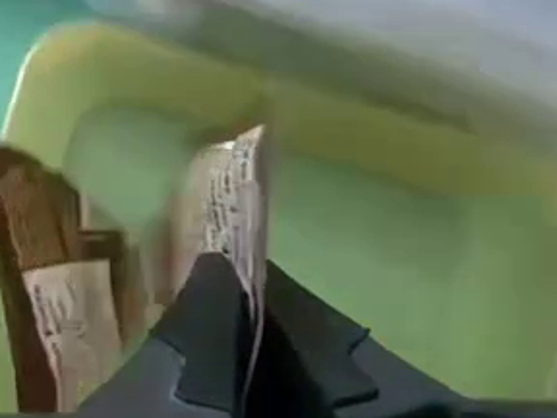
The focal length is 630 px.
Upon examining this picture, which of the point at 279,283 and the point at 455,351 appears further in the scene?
the point at 455,351

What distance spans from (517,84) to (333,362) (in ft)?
0.55

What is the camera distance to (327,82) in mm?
226

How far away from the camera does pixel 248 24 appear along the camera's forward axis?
0.688 ft

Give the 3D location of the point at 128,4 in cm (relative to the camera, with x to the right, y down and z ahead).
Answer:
(-5.6, -7.6, 22.4)

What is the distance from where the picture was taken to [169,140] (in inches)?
10.09

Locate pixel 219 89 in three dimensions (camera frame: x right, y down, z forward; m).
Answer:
(-0.022, -0.043, 0.227)

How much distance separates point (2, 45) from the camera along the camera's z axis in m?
0.25

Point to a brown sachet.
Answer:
(233, 219)

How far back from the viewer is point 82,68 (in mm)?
214

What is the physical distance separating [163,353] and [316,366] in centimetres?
1.7

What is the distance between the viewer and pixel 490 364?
26.8 centimetres

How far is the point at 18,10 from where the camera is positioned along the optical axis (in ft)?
0.82

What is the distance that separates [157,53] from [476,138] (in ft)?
0.40

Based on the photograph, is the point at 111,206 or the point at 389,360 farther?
the point at 111,206

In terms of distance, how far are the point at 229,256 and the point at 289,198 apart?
0.523 feet

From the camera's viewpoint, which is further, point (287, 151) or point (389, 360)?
point (287, 151)

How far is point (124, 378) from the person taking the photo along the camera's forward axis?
0.208 ft
